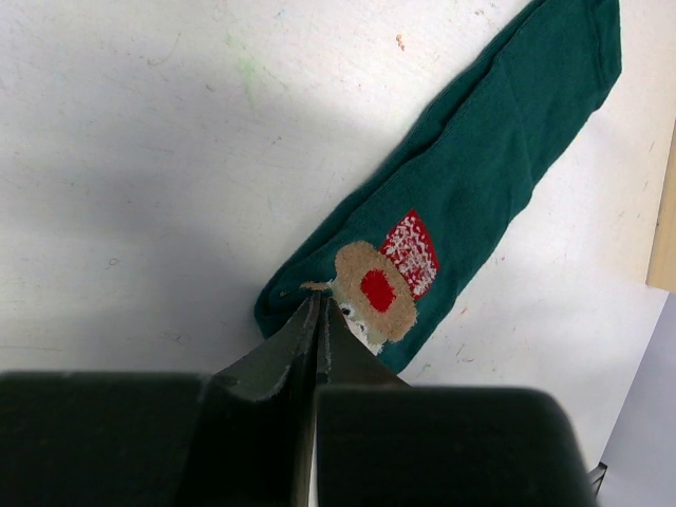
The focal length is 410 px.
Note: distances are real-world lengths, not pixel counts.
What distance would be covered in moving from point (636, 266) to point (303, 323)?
451mm

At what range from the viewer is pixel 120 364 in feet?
0.411

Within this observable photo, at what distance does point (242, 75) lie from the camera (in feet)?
0.401

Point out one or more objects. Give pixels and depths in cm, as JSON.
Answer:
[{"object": "white tabletop", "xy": [158, 158], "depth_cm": 11.5}, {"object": "dark green fabric sock", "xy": [486, 169], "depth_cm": 19.3}]

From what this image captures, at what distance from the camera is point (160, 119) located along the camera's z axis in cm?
11.2

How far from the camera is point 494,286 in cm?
25.4

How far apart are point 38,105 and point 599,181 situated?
337mm

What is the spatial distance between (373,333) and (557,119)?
16.0cm

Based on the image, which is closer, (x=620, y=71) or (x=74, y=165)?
(x=74, y=165)

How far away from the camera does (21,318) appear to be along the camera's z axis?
0.106 meters

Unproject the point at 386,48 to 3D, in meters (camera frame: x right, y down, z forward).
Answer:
(0.018, -0.077, 0.151)

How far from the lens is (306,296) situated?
0.154 metres

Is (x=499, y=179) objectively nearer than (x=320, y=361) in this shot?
No

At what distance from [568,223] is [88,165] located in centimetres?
29.7

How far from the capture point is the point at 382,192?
160 millimetres

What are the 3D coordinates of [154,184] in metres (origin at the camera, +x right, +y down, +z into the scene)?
(-0.051, -0.020, 0.116)

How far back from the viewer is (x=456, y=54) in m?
0.175

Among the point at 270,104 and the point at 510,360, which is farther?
the point at 510,360
